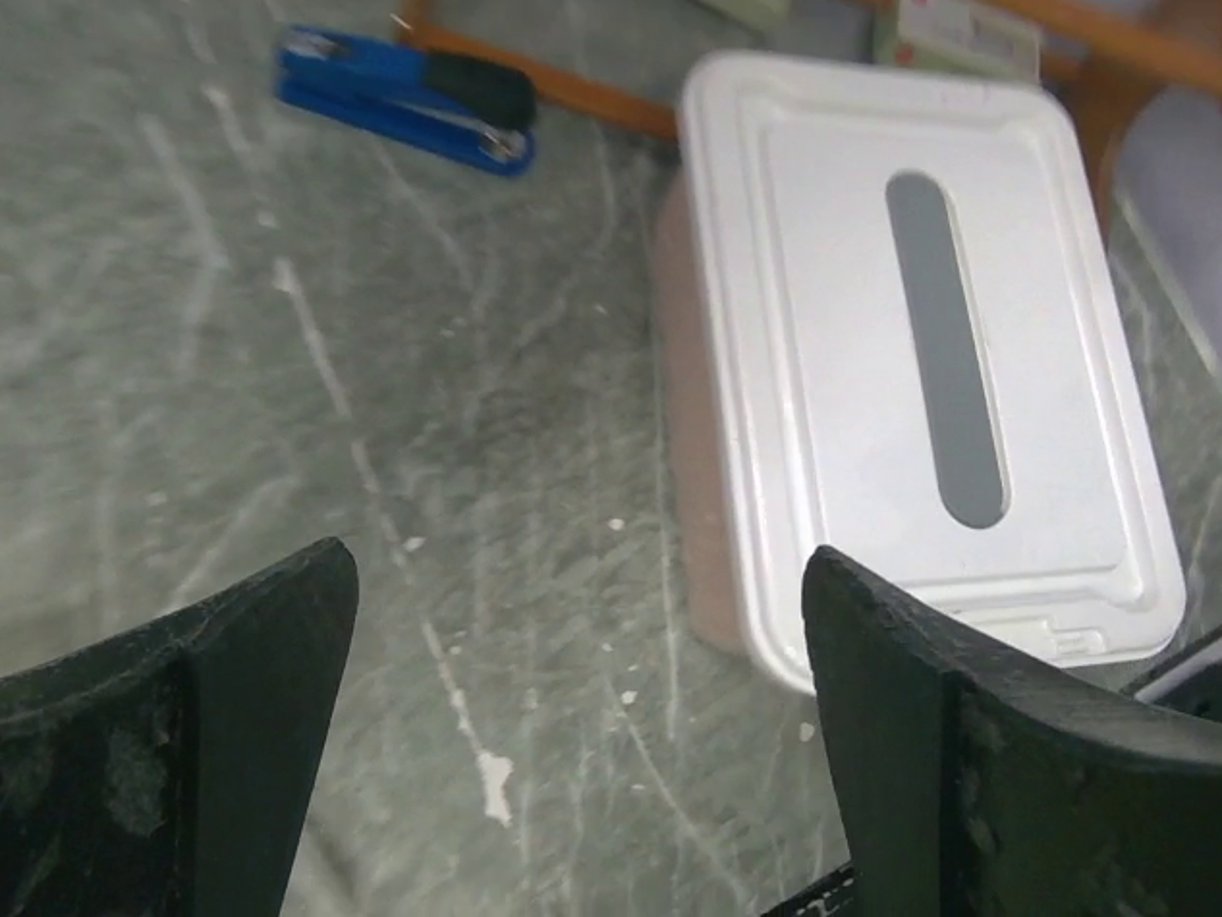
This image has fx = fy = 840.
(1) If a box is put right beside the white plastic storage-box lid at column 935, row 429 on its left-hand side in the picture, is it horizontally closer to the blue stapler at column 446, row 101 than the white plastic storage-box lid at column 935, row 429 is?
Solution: yes
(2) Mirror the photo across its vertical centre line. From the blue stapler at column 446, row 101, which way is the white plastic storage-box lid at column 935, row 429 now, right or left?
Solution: left
